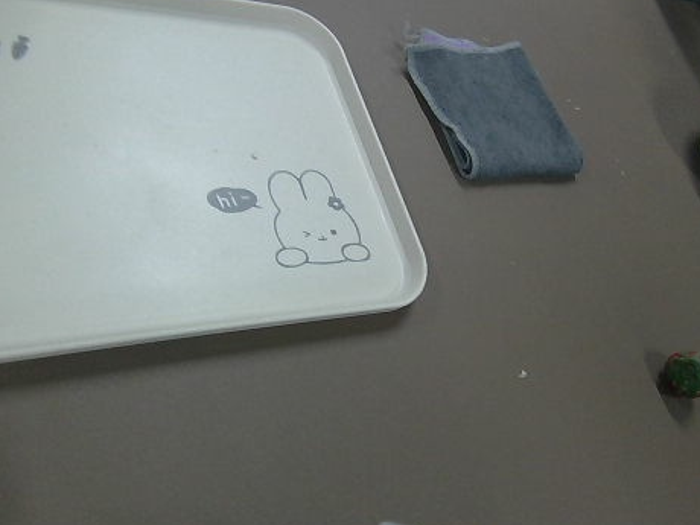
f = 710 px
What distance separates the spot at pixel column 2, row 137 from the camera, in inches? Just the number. 13.5
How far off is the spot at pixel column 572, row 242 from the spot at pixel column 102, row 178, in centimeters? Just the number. 32.0
